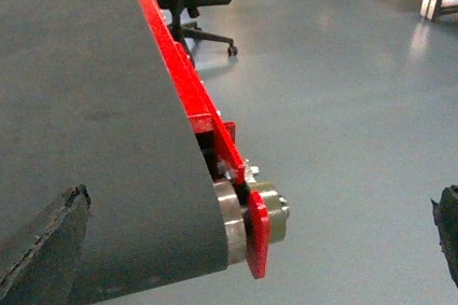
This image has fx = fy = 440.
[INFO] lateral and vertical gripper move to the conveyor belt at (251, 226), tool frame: 1.7 cm right; 24.8 cm down.
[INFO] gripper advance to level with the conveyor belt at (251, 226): 22.7 cm.
